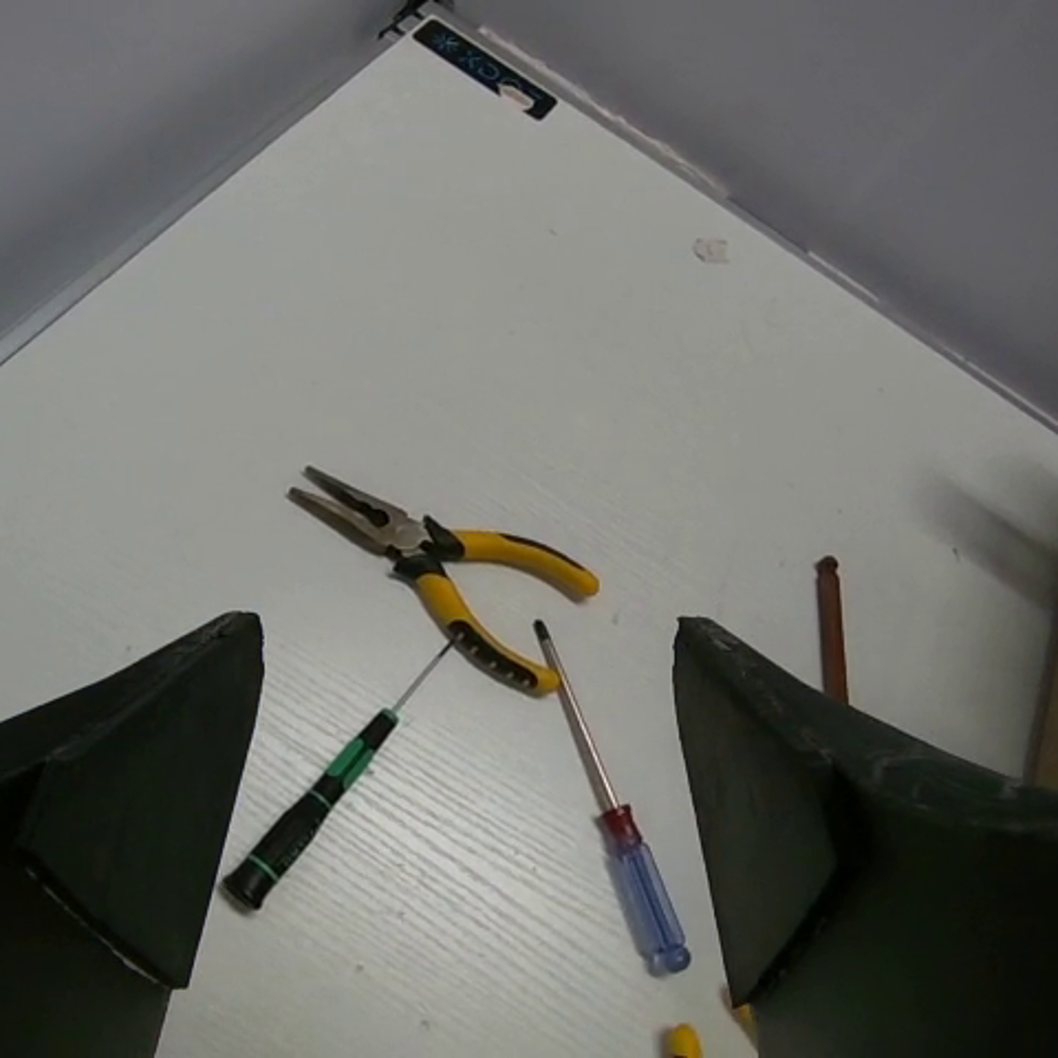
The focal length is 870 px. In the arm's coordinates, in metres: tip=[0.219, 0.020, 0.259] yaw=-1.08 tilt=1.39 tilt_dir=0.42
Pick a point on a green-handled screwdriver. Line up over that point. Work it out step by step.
Green-handled screwdriver: pixel (318, 799)
Spot straight below the gripper: (278, 844)
Offset right in the image: about 0.015 m
Offset up in the image: about 0.019 m
Image right, in the arm's axes = (cos(yaw), sin(yaw)) = (cos(-1.08), sin(-1.08)) = (0.471, -0.882)
Image up, in the arm's axes = (-sin(yaw), cos(yaw)) = (0.882, 0.471)
Move = offset right * image right + offset up * image up = 0.015 * (0.471, -0.882) + 0.019 * (0.882, 0.471) = (0.024, -0.004) m
Target = tip + move = (0.219, 0.020) + (0.024, -0.004) = (0.243, 0.016) m
Length of the move = sqrt(0.024^2 + (-0.004)^2) = 0.024 m
Already lined up (within 0.02 m)? 0.024 >= 0.02, so no
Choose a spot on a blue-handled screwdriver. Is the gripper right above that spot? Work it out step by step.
Blue-handled screwdriver: pixel (640, 893)
Spot straight below the gripper: (278, 844)
Offset right in the image: about 0.161 m
Offset up in the image: about -0.012 m
Image right, in the arm's axes = (cos(yaw), sin(yaw)) = (cos(-1.08), sin(-1.08)) = (0.471, -0.882)
Image up, in the arm's axes = (-sin(yaw), cos(yaw)) = (0.882, 0.471)
Move = offset right * image right + offset up * image up = 0.161 * (0.471, -0.882) + (-0.012) * (0.882, 0.471) = (0.065, -0.148) m
Target = tip + move = (0.219, 0.020) + (0.065, -0.148) = (0.284, -0.128) m
Length of the move = sqrt(0.065^2 + (-0.148)^2) = 0.162 m
Lined up (within 0.02 m)? 0.162 >= 0.02, so no
